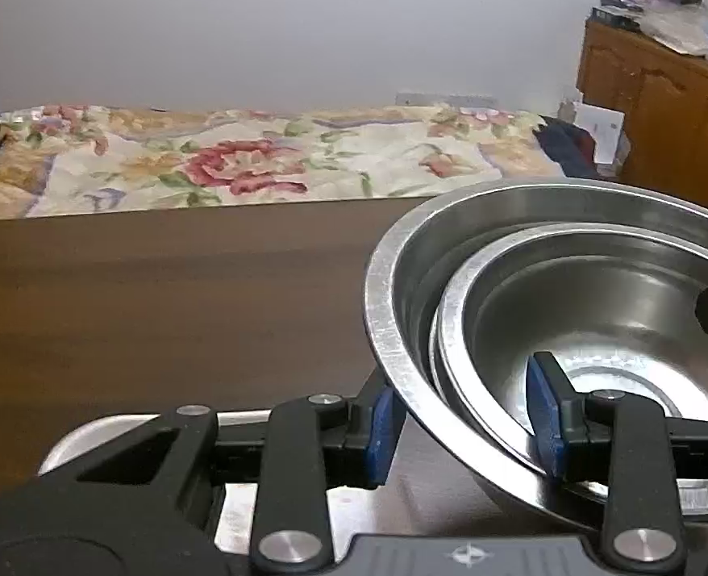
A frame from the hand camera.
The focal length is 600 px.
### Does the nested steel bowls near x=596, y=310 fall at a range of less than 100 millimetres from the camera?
Nope

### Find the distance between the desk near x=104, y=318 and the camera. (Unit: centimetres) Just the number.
36.2

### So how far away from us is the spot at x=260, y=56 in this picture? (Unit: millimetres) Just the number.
2095

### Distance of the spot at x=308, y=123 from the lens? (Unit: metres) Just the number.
1.470

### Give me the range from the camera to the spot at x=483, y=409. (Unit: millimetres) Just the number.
141

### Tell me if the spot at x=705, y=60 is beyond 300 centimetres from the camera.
Nope

